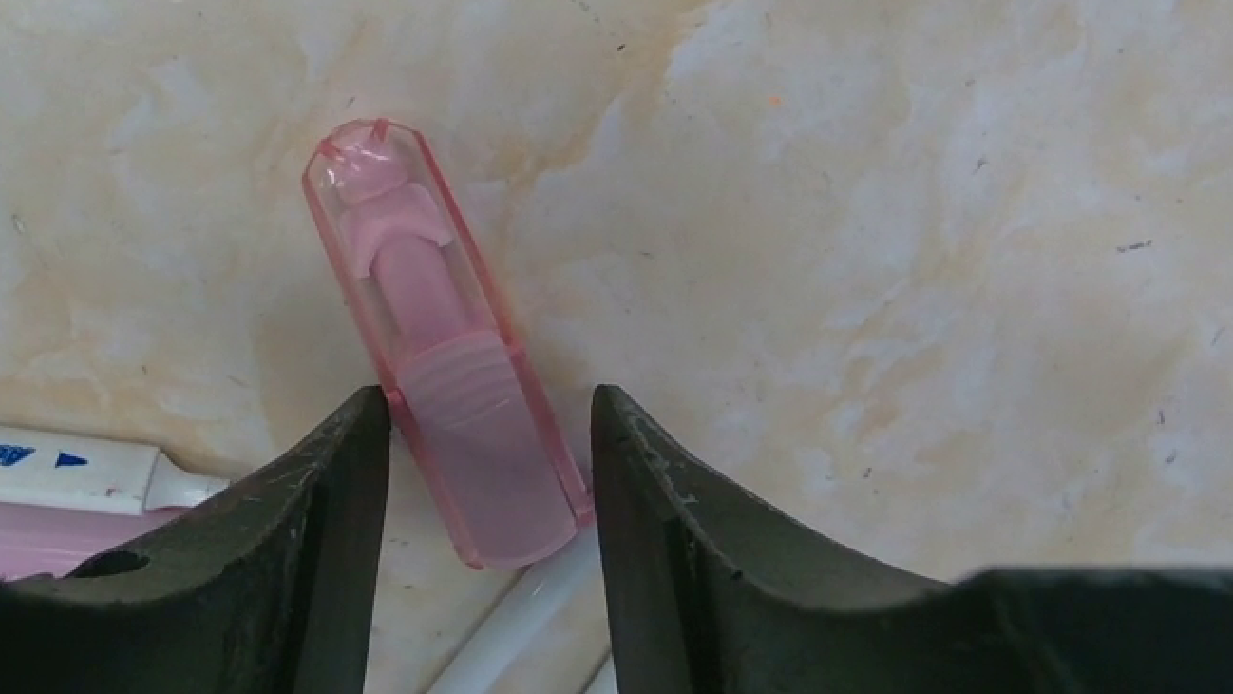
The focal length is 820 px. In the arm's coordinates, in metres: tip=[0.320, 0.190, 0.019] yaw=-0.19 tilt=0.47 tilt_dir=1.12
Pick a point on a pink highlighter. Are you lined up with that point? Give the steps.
Pink highlighter: pixel (468, 402)
Where the gripper would land: (489, 402)
Offset right in the image ~ -0.004 m
Offset up in the image ~ 0.005 m
Image right, in the arm's axes = (cos(yaw), sin(yaw)) = (cos(-0.19), sin(-0.19)) = (0.982, -0.189)
Image up, in the arm's axes = (-sin(yaw), cos(yaw)) = (0.189, 0.982)
Move = offset right * image right + offset up * image up = -0.004 * (0.982, -0.189) + 0.005 * (0.189, 0.982) = (-0.003, 0.006) m
Target = tip + move = (0.320, 0.190) + (-0.003, 0.006) = (0.317, 0.196) m
Distance to move = sqrt((-0.003)**2 + 0.006**2) = 0.007 m
Lined up (within 0.02 m)? 0.007 < 0.02, so yes
